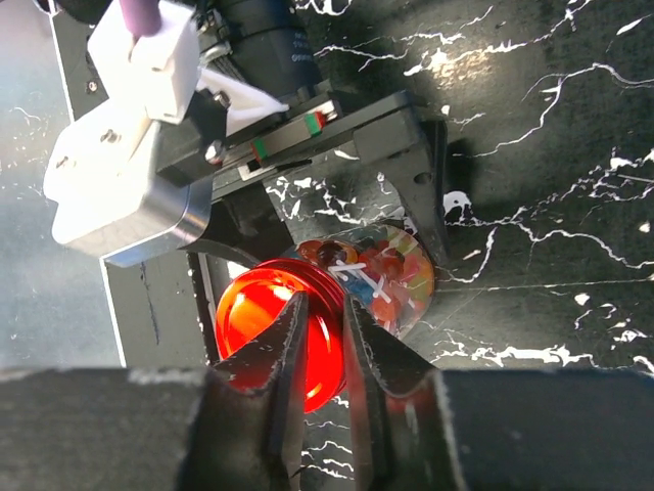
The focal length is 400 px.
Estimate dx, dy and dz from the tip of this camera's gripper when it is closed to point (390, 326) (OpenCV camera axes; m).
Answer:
(0.031, 0.018, 0.044)

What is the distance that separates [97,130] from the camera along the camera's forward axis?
111 millimetres

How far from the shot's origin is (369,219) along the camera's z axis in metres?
0.28

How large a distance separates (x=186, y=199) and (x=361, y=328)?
0.196 feet

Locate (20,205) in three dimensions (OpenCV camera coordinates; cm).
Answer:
(-37.1, -5.3, 47.3)

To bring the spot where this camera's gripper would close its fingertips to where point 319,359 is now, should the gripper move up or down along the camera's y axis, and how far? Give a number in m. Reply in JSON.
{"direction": "down", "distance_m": 0.022}

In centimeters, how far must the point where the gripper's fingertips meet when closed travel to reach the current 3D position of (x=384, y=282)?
5.6

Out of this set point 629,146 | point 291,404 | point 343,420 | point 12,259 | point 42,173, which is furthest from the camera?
point 12,259

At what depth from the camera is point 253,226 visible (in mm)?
222

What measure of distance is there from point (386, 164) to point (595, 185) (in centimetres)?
13.5

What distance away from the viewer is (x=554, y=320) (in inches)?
9.26

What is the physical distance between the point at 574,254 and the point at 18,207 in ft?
1.88

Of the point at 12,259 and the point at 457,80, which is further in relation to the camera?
the point at 12,259

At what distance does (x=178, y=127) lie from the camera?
0.10 meters

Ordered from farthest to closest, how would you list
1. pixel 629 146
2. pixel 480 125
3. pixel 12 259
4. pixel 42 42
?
pixel 12 259
pixel 42 42
pixel 480 125
pixel 629 146

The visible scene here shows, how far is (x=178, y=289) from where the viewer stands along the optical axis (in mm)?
373

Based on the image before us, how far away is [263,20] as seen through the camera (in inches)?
6.46

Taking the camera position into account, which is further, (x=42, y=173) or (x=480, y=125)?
(x=42, y=173)

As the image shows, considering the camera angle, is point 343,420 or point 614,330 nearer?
point 614,330

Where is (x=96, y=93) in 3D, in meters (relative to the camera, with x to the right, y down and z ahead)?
(-0.227, -0.151, 0.383)

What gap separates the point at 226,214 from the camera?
0.21 meters

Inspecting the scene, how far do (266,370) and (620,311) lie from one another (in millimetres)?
223

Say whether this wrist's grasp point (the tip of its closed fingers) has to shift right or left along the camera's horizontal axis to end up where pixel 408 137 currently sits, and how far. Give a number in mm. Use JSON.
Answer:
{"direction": "right", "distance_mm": 28}

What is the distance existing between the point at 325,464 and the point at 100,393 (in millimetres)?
339

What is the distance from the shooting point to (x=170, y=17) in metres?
0.08

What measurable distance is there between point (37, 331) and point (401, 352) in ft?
1.86

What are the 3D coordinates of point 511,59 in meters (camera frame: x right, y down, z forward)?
(0.103, -0.108, 0.225)
